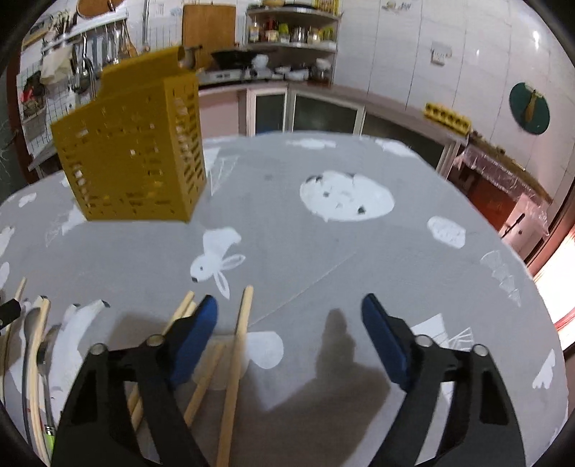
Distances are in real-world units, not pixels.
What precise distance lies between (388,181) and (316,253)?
6.81 inches

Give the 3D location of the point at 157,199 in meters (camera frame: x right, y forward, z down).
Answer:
(-0.119, 0.174, -0.033)

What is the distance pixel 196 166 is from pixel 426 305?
242mm

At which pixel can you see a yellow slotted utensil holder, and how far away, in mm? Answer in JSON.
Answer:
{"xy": [132, 155], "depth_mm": 141}

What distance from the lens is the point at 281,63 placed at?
1519 mm

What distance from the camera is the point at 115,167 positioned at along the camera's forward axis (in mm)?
145

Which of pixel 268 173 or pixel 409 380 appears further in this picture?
pixel 268 173

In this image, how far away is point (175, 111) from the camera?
135 mm

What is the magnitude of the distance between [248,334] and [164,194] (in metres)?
0.137

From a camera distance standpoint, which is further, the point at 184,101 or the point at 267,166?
the point at 267,166

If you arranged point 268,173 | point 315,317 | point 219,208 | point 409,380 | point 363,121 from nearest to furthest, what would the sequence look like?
point 409,380 → point 315,317 → point 219,208 → point 268,173 → point 363,121

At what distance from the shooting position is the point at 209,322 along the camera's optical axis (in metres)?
0.098

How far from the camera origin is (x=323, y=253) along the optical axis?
174 mm

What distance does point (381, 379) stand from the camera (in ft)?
0.344

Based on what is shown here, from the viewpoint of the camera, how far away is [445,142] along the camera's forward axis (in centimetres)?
75.1

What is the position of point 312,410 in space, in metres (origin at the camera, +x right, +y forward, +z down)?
(0.013, 0.093, 0.095)

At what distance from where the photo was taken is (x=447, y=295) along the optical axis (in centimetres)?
14.8

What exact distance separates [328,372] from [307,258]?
8.7cm
